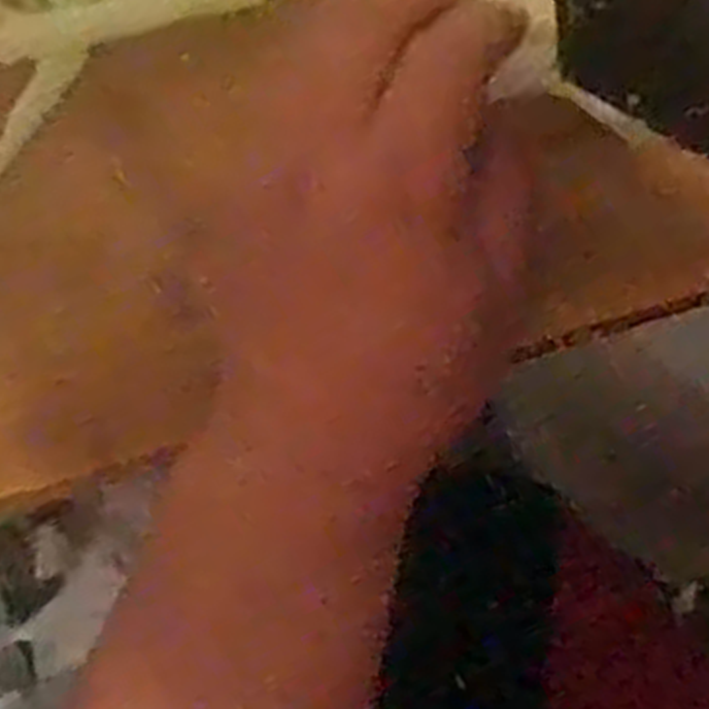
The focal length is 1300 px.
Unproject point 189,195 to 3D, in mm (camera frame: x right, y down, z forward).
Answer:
(-50, -49, 410)

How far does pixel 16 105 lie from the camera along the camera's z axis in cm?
41.9

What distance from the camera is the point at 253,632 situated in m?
0.362

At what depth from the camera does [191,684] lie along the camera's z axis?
351 mm

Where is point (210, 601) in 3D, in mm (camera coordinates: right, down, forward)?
(-39, 68, 363)

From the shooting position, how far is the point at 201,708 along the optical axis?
348 millimetres

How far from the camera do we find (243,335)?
393mm

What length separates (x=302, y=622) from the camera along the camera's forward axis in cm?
36.6

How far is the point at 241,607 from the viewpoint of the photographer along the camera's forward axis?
365 mm

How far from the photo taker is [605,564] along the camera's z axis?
401mm

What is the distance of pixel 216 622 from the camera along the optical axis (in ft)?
1.185
